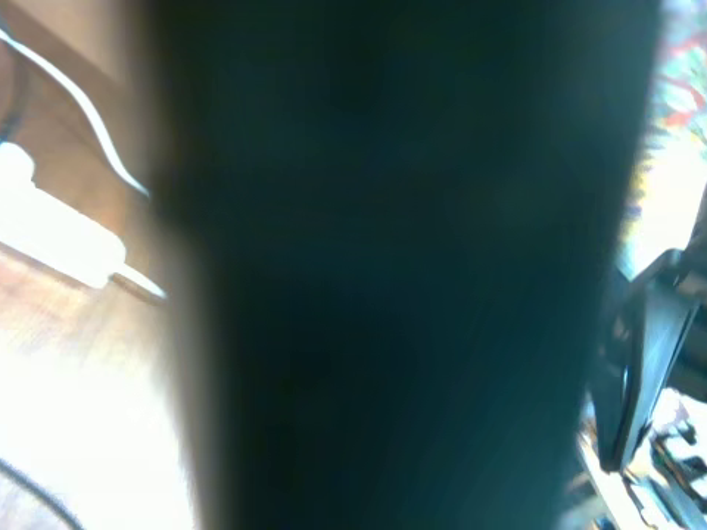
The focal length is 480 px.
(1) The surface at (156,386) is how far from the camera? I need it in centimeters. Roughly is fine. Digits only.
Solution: 42
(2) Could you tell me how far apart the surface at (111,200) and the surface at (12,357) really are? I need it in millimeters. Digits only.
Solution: 238
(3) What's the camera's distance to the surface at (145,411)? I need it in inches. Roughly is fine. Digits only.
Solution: 16
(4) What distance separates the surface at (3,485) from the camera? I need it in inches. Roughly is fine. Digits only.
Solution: 11
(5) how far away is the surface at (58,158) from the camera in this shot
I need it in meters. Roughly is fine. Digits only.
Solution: 0.52
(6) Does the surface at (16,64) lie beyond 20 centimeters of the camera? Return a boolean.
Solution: true
